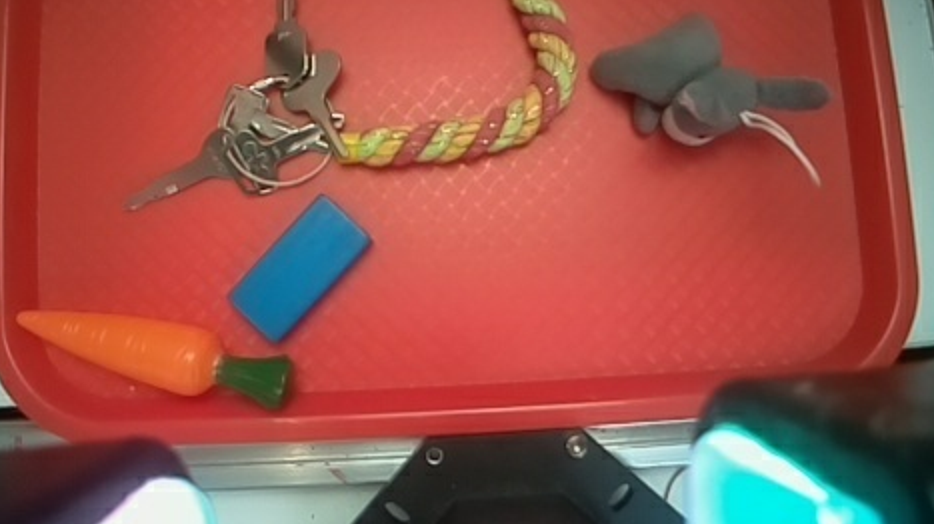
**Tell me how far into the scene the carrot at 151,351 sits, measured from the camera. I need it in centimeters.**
26.4 centimeters

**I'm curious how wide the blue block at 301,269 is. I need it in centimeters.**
2.9 centimeters

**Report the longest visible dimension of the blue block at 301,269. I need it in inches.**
2.3 inches

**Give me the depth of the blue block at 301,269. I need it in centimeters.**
27.1 centimeters

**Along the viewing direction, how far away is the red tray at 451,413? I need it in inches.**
10.2 inches

